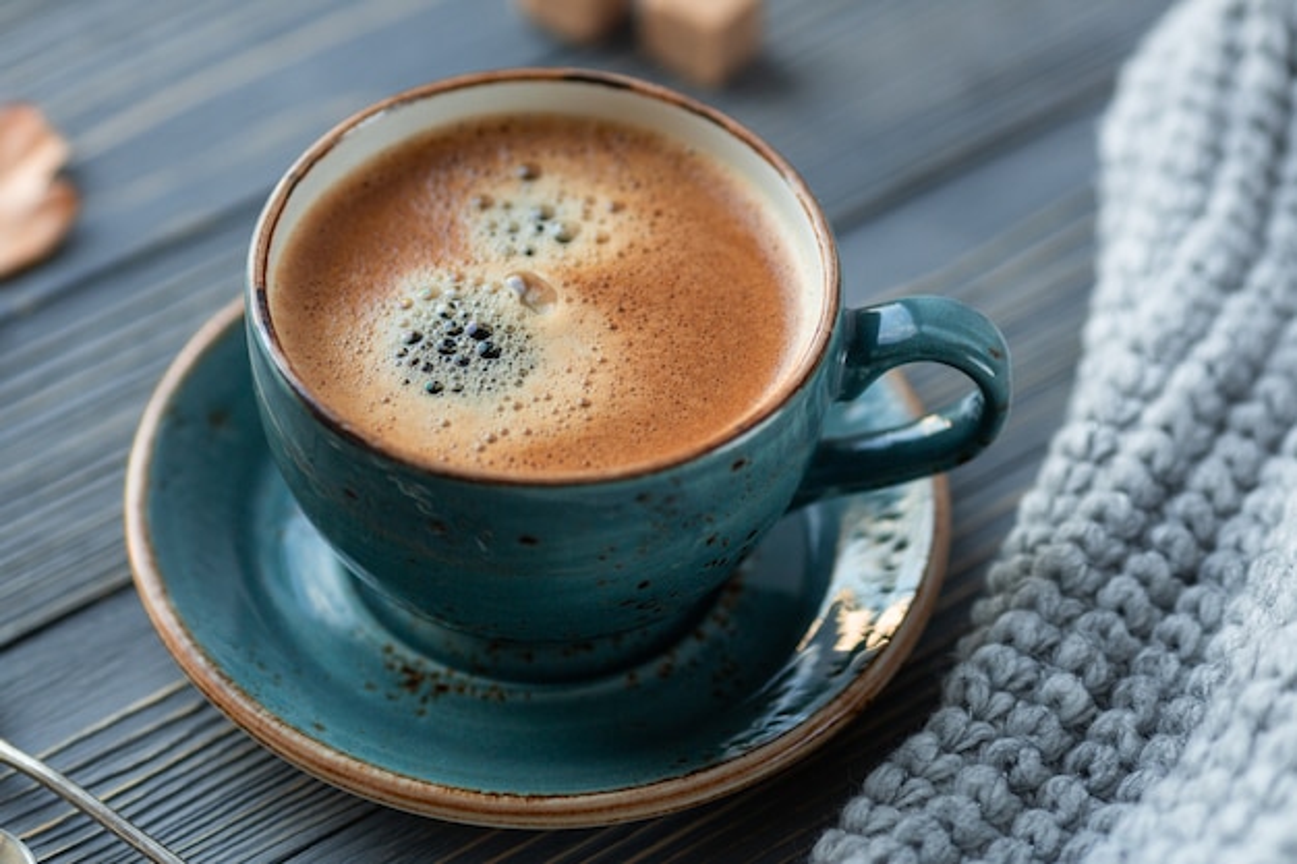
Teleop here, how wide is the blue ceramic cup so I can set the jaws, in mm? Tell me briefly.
I'd estimate 94 millimeters.

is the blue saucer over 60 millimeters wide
Yes.

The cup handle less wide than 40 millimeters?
Yes.

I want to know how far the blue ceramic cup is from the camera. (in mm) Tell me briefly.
It's about 380 millimeters away.

